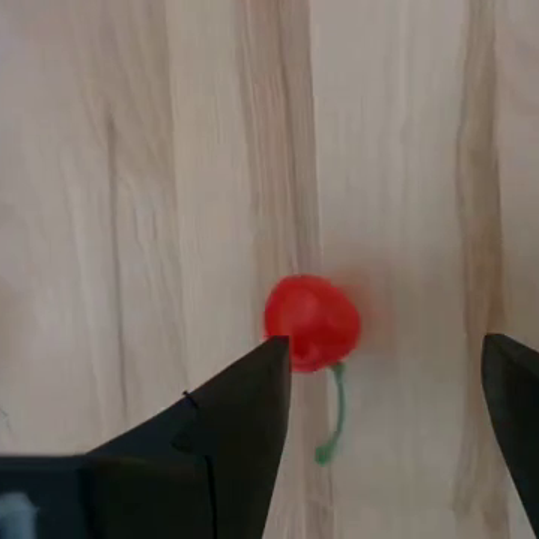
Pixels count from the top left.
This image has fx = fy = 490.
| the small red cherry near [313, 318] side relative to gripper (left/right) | Left |
